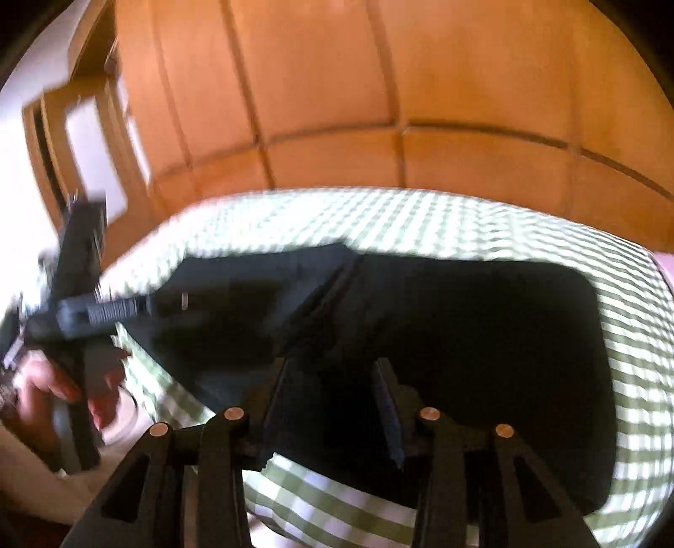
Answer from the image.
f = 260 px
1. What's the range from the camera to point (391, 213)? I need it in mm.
405 mm.
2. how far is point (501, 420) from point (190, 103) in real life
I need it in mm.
1014 mm.
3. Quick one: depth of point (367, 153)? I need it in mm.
516 mm.
